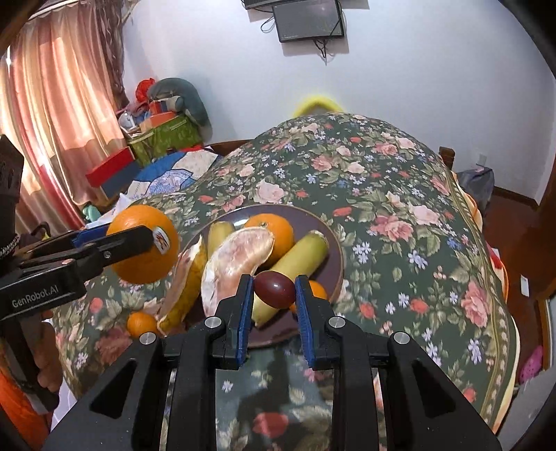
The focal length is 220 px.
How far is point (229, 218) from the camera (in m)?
0.30
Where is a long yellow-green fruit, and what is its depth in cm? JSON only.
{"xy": [309, 251], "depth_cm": 21.0}
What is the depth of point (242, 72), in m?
1.21
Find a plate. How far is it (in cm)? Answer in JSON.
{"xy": [280, 328], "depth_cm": 17.9}
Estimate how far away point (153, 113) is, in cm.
129.8
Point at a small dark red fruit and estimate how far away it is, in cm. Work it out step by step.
Location: (273, 287)
Edge pixels: (267, 304), (282, 274)
Span in the image = √((282 - 267)² + (304 - 274)²) = 34 px
Physical span ≈ 1.9 cm
Depth = focal length × physical span / span in the image = 220 × 1.9 / 34 = 12.3 cm
